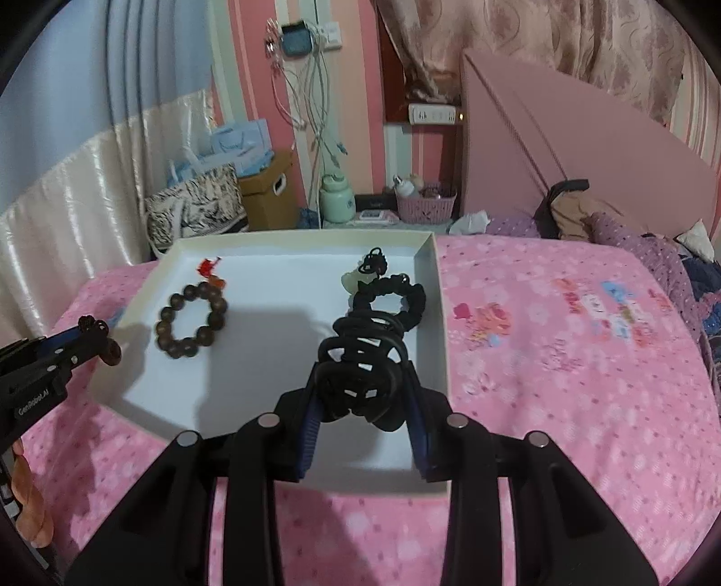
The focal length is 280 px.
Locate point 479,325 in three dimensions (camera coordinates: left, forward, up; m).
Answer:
(-0.104, 0.230, -0.027)

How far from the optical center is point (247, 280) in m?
0.29

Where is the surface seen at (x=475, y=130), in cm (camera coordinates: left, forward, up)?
(-32.1, 63.7, 46.5)

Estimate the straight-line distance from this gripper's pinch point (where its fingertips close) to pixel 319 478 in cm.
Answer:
9.6

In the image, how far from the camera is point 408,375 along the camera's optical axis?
0.321 feet

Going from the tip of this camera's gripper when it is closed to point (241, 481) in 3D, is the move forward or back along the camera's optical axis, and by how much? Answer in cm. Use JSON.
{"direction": "back", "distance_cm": 8.1}

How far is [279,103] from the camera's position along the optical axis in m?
0.70

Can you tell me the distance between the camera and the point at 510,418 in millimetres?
169

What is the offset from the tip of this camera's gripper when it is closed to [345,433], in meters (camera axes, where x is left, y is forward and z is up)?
(0.012, 0.051, -0.061)

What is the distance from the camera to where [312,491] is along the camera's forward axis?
151 mm

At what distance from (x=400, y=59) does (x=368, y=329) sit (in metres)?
0.85

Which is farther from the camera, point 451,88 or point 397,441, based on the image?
point 451,88

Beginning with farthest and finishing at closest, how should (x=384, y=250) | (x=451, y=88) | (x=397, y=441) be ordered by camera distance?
(x=451, y=88)
(x=384, y=250)
(x=397, y=441)

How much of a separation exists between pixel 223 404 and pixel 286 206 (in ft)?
2.49

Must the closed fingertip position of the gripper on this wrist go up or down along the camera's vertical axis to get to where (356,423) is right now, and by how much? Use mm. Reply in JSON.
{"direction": "down", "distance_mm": 55}

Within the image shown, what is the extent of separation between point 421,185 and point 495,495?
0.91m

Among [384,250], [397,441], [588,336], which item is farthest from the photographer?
[384,250]

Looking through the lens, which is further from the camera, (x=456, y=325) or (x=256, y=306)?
(x=256, y=306)

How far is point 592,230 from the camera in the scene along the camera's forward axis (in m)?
0.61

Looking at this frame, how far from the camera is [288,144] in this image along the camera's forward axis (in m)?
0.81

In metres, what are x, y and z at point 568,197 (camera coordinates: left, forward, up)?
(-0.671, 0.677, 0.319)

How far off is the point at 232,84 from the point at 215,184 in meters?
0.47

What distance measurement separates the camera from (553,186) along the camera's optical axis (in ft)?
2.30

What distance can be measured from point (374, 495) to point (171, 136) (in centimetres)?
93.7

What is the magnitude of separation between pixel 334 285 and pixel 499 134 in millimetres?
718

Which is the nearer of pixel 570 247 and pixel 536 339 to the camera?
pixel 536 339

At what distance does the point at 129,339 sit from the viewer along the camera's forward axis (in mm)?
232
